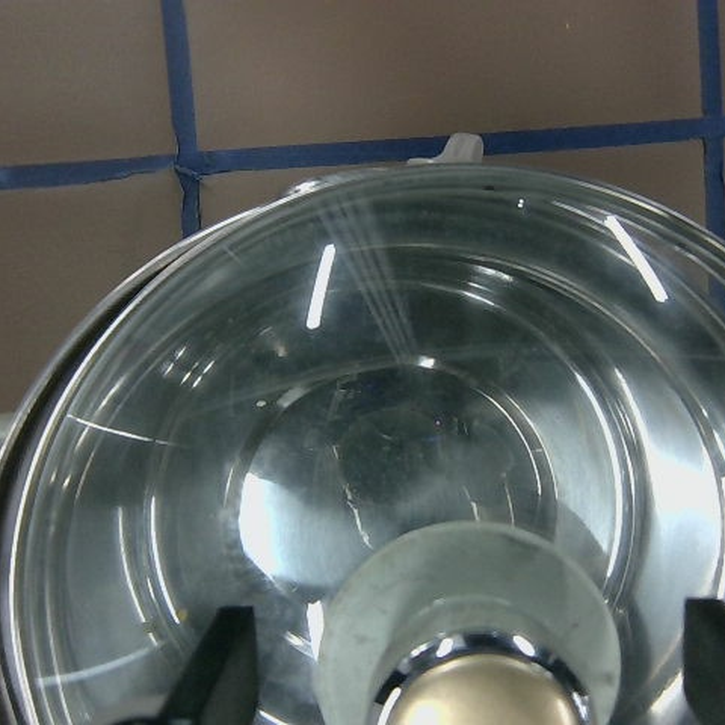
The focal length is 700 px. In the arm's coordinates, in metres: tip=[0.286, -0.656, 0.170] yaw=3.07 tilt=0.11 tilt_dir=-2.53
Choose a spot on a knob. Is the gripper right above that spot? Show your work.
Knob: pixel (478, 704)
Going straight down, the gripper lands at: (465, 620)
Offset right in the image ≈ -0.003 m
Offset up in the image ≈ -0.003 m
Image right, in the arm's axes = (cos(yaw), sin(yaw)) = (cos(3.07), sin(3.07)) = (-0.997, 0.072)
Image up, in the arm's axes = (-sin(yaw), cos(yaw)) = (-0.072, -0.997)
Move = offset right · image right + offset up · image up = -0.003 · (-0.997, 0.072) + (-0.003) · (-0.072, -0.997) = (0.003, 0.003) m
Goal = tip + move = (0.286, -0.656) + (0.003, 0.003) = (0.289, -0.653) m
Length of the move = √(0.003² + 0.003²) = 0.004 m
Lined up (within 0.02 m)? 0.004 < 0.02, so yes
